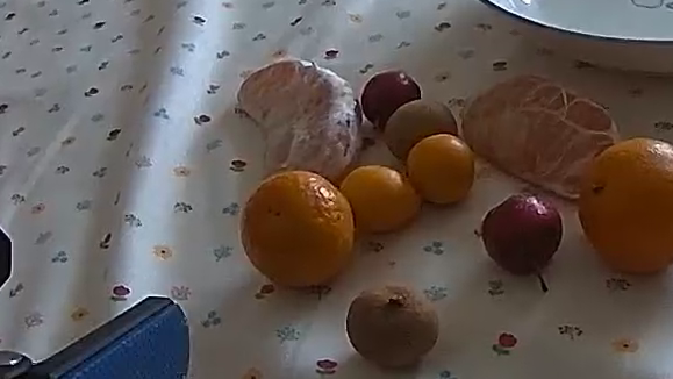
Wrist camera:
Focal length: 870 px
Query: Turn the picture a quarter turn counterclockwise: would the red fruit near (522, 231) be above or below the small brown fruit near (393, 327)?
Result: above
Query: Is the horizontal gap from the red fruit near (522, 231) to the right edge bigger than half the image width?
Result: no
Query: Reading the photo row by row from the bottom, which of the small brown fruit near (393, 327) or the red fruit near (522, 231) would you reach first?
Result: the small brown fruit
